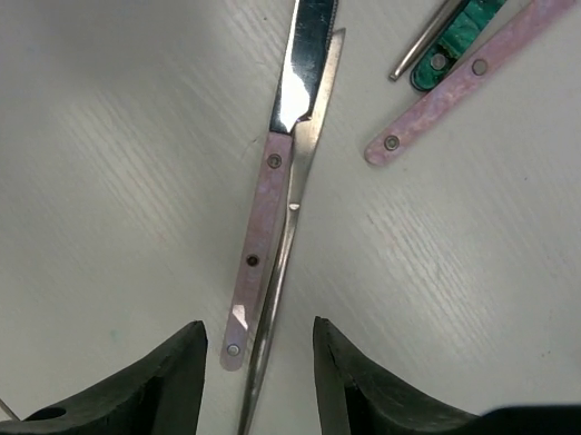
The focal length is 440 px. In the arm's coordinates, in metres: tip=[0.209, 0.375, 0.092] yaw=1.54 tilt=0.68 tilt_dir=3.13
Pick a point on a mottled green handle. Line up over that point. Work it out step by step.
Mottled green handle: at (471, 21)
Going straight down, the gripper lands at: (265, 283)
Gap right in the image ≈ 0.087 m
Gap up in the image ≈ 0.113 m
Image right, in the arm's axes = (cos(yaw), sin(yaw)) = (cos(1.54), sin(1.54)) = (0.031, 1.000)
Image up, in the arm's axes = (-sin(yaw), cos(yaw)) = (-1.000, 0.031)
Move = gap right · image right + gap up · image up = 0.087 · (0.031, 1.000) + 0.113 · (-1.000, 0.031) = (-0.110, 0.091) m
Target = tip + move = (0.209, 0.375) + (-0.110, 0.091) = (0.099, 0.466) m
Distance to move = √((-0.110)² + 0.091²) = 0.143 m
Already lined up (within 0.02 m)? 0.143 ≥ 0.02, so no
